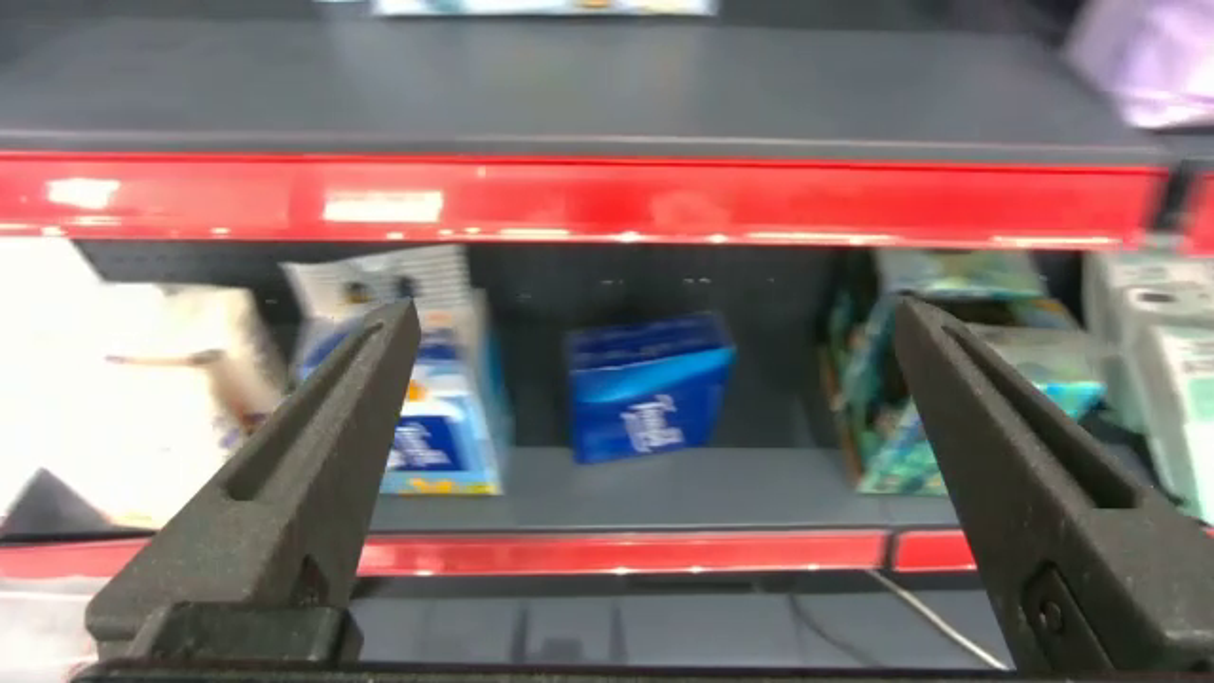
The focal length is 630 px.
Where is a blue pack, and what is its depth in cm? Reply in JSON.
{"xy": [647, 369], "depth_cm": 55.2}
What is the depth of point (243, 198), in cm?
30.2
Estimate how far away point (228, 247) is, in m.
0.70
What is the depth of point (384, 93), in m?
0.33
